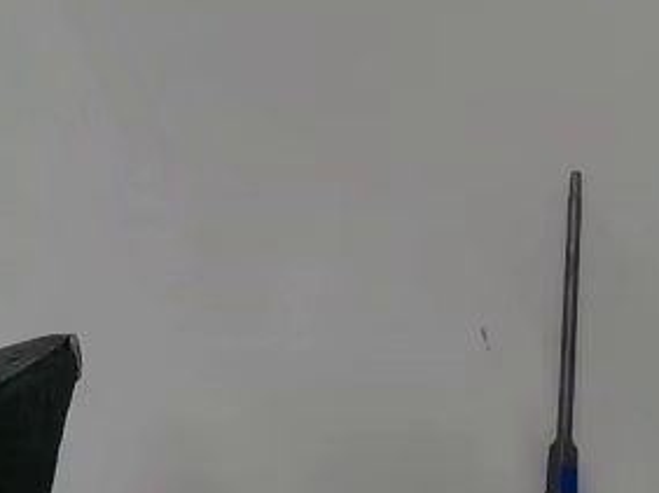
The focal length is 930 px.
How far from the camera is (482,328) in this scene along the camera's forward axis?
0.21 m

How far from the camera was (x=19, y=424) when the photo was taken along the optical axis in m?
0.08

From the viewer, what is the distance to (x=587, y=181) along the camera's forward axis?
0.775ft

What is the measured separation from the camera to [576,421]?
0.658ft

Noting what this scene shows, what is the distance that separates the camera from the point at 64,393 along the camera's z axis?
0.10 m
